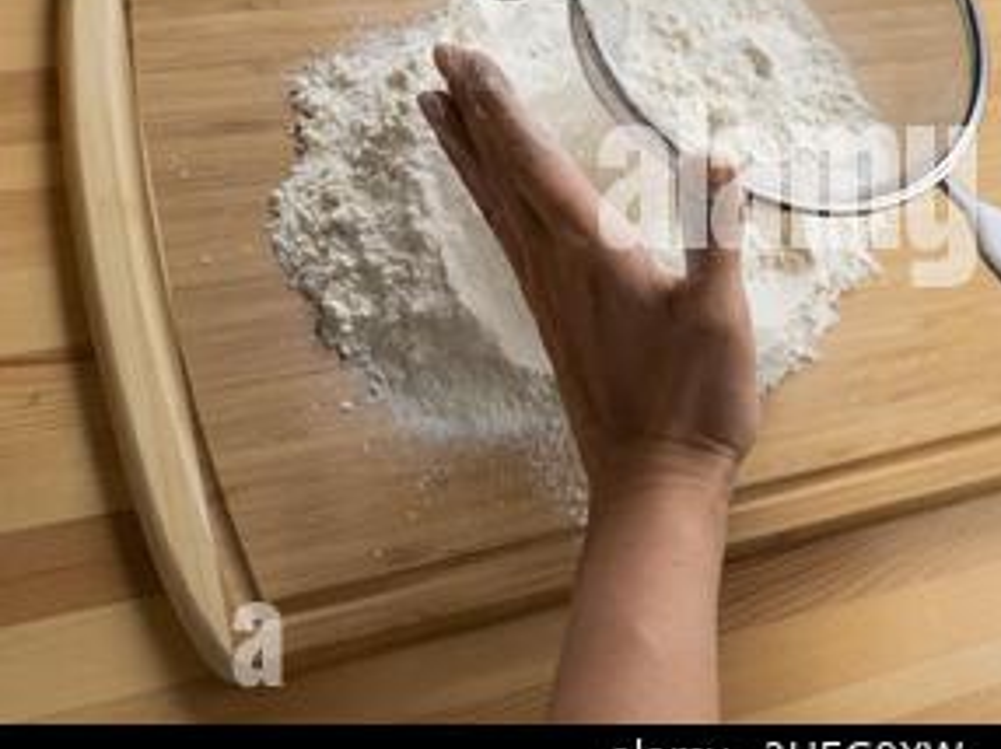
[INFO] the pile of white flour at x=449, y=260 physical width: 0.25 m
[INFO] closest between the wooden cutting board at x=250, y=337 and the flour sieve at x=852, y=12: The wooden cutting board
[INFO] the pile of white flour at x=449, y=260 depth estimate: 0.85 m
